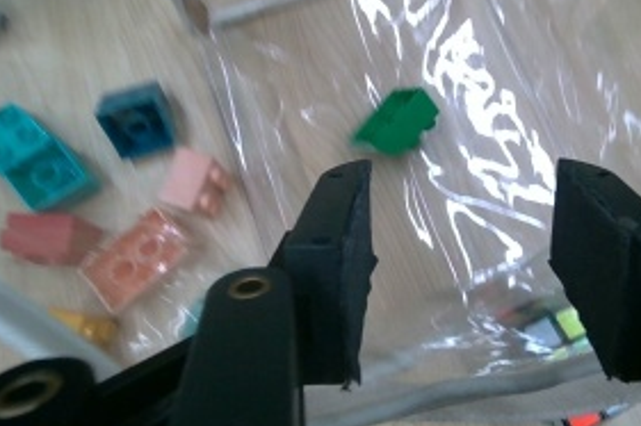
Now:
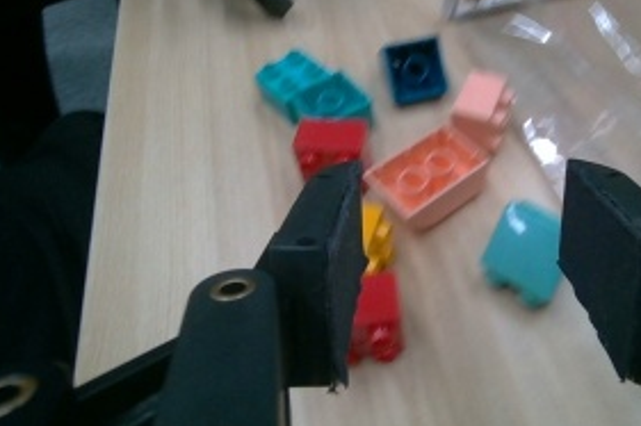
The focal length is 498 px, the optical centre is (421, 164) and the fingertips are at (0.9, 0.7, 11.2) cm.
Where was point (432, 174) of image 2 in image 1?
[139, 264]
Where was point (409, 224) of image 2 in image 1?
[115, 318]
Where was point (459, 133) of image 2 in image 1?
[167, 216]
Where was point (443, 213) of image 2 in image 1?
[147, 301]
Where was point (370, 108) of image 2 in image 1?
[95, 170]
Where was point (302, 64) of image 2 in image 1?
[14, 125]
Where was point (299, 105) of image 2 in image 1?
[13, 183]
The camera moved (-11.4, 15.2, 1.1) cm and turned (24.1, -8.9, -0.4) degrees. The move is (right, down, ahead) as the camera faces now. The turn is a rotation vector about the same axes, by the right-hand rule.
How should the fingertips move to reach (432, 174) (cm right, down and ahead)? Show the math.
In image 1: (139, 264)
Lens distortion: small
With the camera's turn undone = (139, 264) rotated by (-24.1, 8.9, 0.4) degrees = (191, 497)
Disparity in y = 497 - 174 = 323 px
Pixels from centre = 497 - 164 = 333 px
Depth = (focal length * move down - pixels from centre * move ahead) / disparity = (498 * 15.2 - 333 * 1.1) / 323 = (7569.6 - 366.3) / 323 = 7203.3 / 323 = 22.3 cm
Right of the camera = (x - centre x) * depth / focal length = (432 - 421) * 22.3 / 498 = 0.5 cm
Down from the camera = (y - centre y) * depth / focal length = (174 - 164) * 22.3 / 498 = 0.4 cm
Offset = (right, down, depth) - fingertips = (0.5, 0.4, 22.3) - (0.9, 0.7, 11.2) = (-0.4, -0.3, 11.1) cm
Is that point where the fingertips would close? no
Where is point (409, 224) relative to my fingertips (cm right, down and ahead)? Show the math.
In image 1: (115, 318)
Lens distortion: small
With the camera's turn undone = (115, 318) rotated by (-24.1, 8.9, 0.4) degrees = (151, 568)
Disparity in y = 568 - 224 = 344 px
Pixels from centre = 568 - 164 = 404 px
Depth = (focal length * move down - pixels from centre * move ahead) / disparity = (498 * 15.2 - 404 * 1.1) / 344 = (7569.6 - 444.4) / 344 = 7125.2 / 344 = 20.7 cm
Right of the camera = (x - centre x) * depth / focal length = (409 - 421) * 20.7 / 498 = -0.5 cm
Down from the camera = (y - centre y) * depth / focal length = (224 - 164) * 20.7 / 498 = 2.5 cm
Offset = (right, down, depth) - fingertips = (-0.5, 2.5, 20.7) - (0.9, 0.7, 11.2) = (-1.4, 1.8, 9.5) cm
Is that point where the fingertips would close? no
